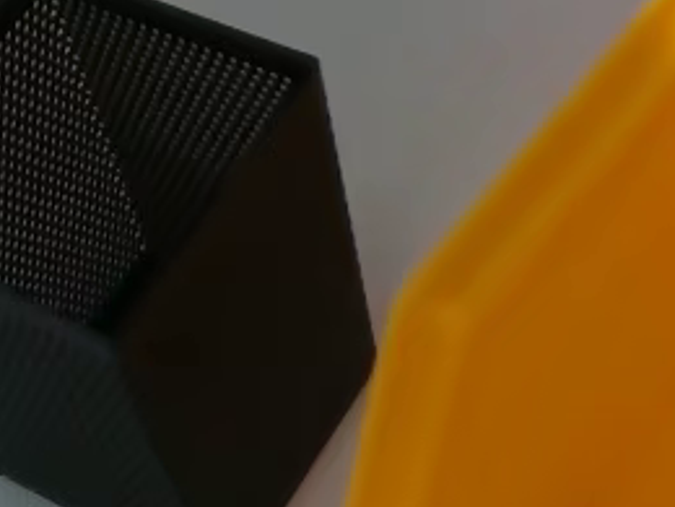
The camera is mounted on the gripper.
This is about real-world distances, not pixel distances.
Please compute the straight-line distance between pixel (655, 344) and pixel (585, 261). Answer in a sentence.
The actual distance between pixel (655, 344) and pixel (585, 261) is close to 6.1 centimeters.
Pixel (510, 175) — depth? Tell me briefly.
Pixel (510, 175) has a depth from the camera of 26.3 centimeters.
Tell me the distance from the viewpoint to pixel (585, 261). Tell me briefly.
Pixel (585, 261) is at a depth of 27.9 centimeters.
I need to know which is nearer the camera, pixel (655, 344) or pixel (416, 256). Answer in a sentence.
Between pixel (655, 344) and pixel (416, 256), the one closer to the camera is pixel (655, 344).
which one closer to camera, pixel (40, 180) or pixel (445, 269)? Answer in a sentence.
Comparing how far pixel (40, 180) and pixel (445, 269) are from the camera, the nearer is pixel (445, 269).
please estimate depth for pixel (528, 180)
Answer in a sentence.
Seen from the camera, pixel (528, 180) lies at a depth of 26.3 centimeters.
